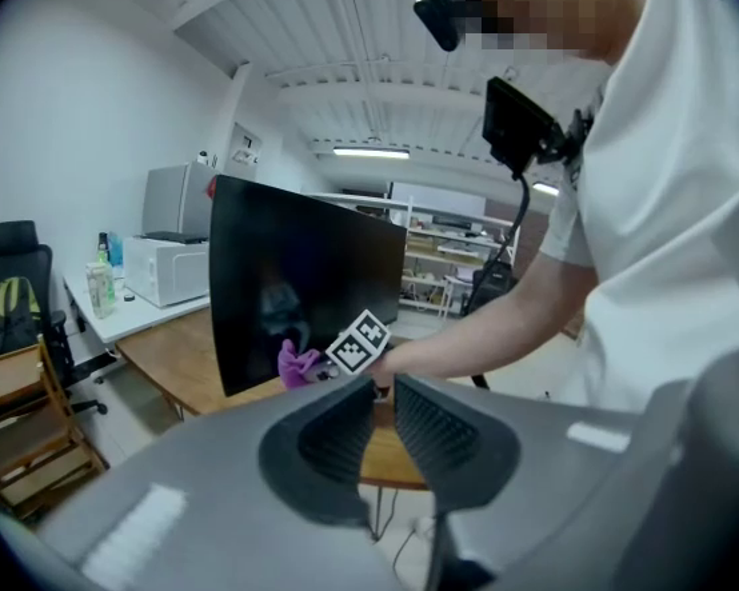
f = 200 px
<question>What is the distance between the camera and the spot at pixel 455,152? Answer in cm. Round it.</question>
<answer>262 centimeters</answer>
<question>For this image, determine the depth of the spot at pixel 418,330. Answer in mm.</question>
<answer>2500 millimeters</answer>
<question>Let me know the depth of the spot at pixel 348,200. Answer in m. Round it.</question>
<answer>3.20 meters</answer>
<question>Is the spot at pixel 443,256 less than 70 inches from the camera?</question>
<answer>no</answer>
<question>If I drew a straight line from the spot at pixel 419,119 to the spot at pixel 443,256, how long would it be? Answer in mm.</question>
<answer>1915 millimeters</answer>
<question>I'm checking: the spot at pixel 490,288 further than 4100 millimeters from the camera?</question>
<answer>no</answer>
